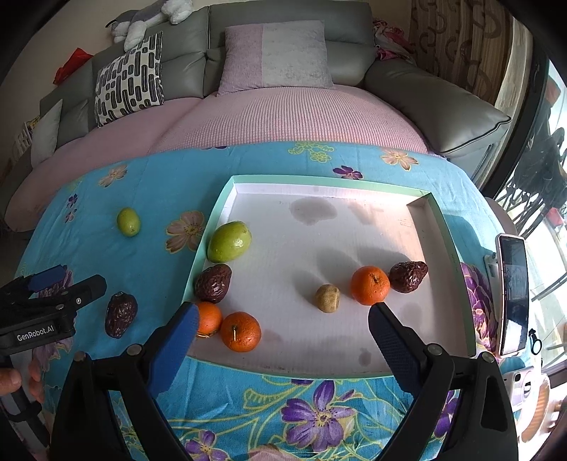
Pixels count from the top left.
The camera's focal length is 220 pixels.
Which sideways nudge to the green fruit seen at <231, 239> is the risky one with the small brown fruit seen at <327, 296> nearby, left or right from the camera's view?
=> Right.
Suppose an object were set at the exact midpoint of the green fruit seen at <231, 239> and the dark wrinkled fruit seen at <121, 311>. Would it show up right of the green fruit seen at <231, 239> in the image?
=> No.
